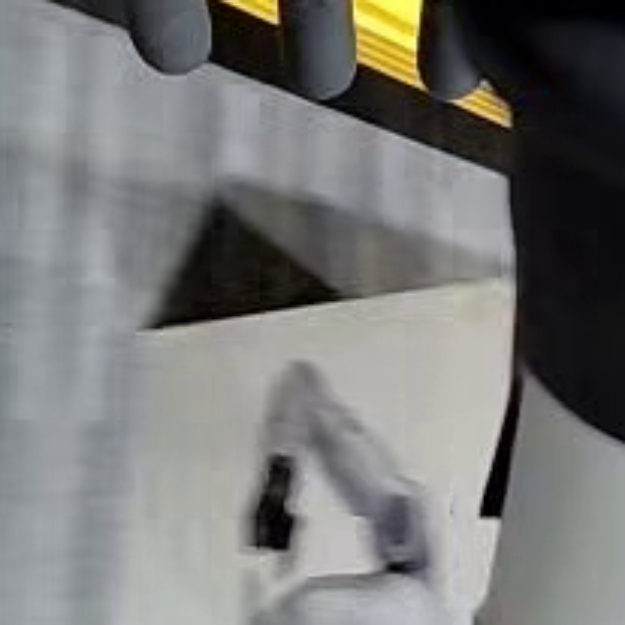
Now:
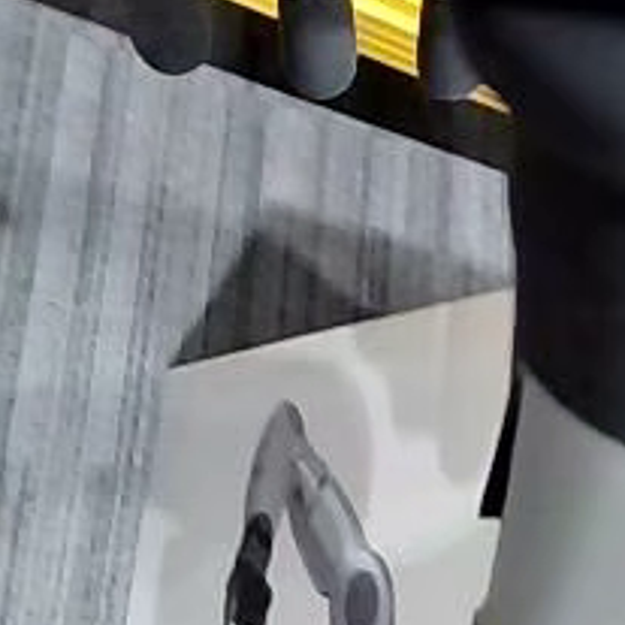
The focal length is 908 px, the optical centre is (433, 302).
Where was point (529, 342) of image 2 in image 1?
on the gripper
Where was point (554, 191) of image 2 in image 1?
on the gripper
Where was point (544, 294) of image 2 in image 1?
on the gripper
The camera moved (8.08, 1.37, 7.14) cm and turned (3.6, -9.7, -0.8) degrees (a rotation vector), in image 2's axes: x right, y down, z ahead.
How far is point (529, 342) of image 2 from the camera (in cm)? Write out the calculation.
Match in image 1: it moves with the camera, so can't triangulate
Depth: about 7.4 cm
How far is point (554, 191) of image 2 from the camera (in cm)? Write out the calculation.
Match in image 1: it moves with the camera, so can't triangulate
Depth: about 6.5 cm
